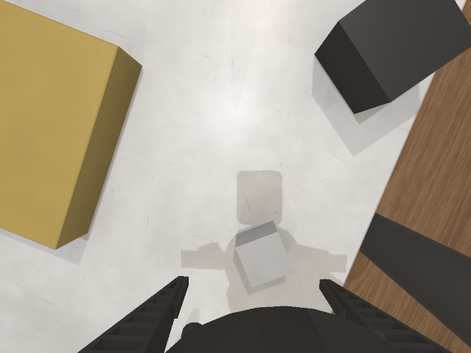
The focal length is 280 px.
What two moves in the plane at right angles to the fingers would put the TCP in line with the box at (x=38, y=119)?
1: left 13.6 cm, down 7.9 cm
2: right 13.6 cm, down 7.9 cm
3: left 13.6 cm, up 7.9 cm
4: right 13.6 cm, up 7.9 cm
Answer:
3
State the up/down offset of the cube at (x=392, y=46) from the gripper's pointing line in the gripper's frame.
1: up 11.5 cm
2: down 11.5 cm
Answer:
1
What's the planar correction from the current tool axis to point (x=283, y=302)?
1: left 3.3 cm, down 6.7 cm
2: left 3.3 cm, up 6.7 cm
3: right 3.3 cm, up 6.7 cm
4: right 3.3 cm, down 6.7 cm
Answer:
4
